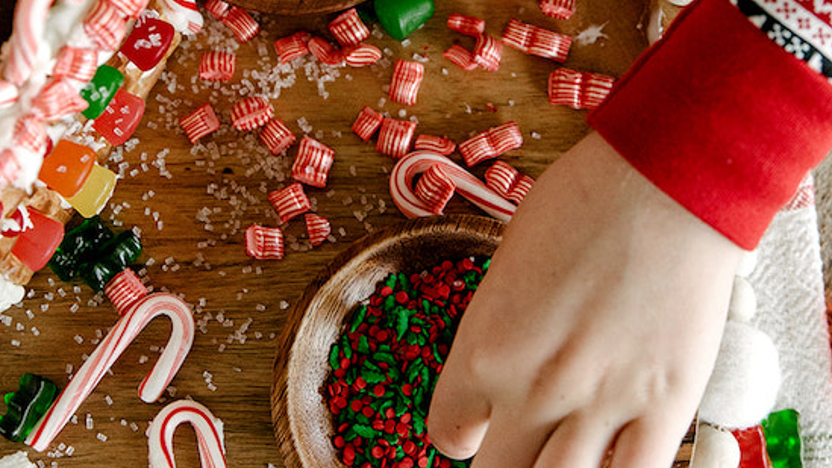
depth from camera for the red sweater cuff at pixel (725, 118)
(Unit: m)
0.449m
